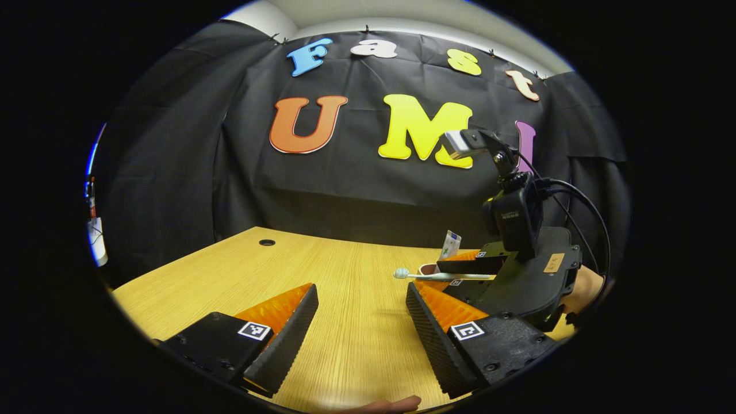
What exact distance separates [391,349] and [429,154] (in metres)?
0.623

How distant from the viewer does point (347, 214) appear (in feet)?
2.048

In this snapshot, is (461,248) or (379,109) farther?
(461,248)

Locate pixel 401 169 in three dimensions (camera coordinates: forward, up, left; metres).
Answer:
(0.597, 0.165, -0.121)

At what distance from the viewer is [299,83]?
549 millimetres

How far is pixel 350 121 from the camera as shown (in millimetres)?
579

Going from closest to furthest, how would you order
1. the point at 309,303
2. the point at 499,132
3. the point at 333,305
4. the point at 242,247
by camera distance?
the point at 309,303 < the point at 333,305 < the point at 242,247 < the point at 499,132

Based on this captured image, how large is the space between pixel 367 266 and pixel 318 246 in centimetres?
17.5

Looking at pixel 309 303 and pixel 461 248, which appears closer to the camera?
pixel 309 303

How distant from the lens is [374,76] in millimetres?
548

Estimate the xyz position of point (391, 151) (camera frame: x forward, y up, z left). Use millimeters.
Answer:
(590, 235, -89)

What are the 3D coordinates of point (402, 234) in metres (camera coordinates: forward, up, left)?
(0.641, -0.089, -0.130)

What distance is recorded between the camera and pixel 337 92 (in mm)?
566

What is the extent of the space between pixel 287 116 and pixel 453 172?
659mm

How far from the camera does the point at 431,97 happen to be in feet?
1.803

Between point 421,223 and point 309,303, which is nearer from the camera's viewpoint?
point 309,303

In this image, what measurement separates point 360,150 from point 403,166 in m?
0.159

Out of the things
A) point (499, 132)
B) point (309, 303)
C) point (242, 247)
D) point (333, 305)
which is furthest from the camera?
point (499, 132)

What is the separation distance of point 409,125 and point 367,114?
158 mm

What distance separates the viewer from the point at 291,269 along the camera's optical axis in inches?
14.40

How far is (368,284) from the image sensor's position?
1.167 feet

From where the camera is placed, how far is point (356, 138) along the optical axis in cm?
58.8

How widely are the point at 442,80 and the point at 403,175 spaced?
0.543 m
